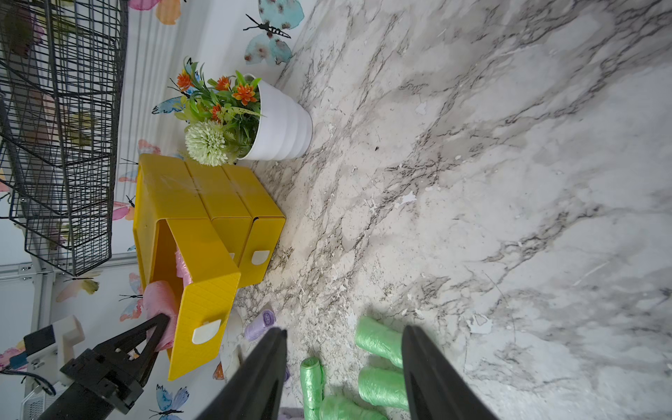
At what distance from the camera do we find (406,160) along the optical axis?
0.316 m

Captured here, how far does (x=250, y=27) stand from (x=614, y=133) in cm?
52.4

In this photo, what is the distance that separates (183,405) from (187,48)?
0.904 m

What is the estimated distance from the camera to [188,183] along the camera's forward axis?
445 mm

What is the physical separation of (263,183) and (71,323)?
0.375m

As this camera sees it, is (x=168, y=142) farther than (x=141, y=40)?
Yes

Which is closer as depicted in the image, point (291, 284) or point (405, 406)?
point (405, 406)

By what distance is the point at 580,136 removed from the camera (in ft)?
0.668

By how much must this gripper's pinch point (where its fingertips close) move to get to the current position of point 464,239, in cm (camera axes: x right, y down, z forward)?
(14.3, -1.8, 17.1)

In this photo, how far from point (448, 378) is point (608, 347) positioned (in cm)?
24.2

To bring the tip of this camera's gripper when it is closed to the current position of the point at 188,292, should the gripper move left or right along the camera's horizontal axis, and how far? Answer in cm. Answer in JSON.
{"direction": "left", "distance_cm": 18.1}

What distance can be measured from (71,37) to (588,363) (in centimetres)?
71.1

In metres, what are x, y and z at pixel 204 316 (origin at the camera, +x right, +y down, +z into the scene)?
(-0.183, 0.138, 0.323)

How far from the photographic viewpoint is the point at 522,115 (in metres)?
0.231

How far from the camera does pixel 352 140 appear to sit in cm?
38.2

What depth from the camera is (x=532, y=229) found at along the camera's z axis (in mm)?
226

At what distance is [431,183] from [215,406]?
285mm

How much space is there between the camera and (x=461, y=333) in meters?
0.268

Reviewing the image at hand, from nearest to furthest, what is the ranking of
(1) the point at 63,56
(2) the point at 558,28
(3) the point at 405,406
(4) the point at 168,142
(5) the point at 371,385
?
(2) the point at 558,28 < (3) the point at 405,406 < (5) the point at 371,385 < (1) the point at 63,56 < (4) the point at 168,142

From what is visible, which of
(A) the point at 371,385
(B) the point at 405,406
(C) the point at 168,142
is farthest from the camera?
(C) the point at 168,142

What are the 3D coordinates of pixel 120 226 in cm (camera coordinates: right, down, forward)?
(-64.3, 5.1, 69.3)

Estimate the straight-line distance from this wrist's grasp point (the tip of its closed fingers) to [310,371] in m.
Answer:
0.383

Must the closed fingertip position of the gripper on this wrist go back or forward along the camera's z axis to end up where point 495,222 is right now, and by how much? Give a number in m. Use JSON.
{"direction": "forward", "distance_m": 0.151}

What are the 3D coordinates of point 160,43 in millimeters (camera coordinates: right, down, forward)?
(-302, -263, 400)

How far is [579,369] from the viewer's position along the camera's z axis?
0.204 meters

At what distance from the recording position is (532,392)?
22.5 cm
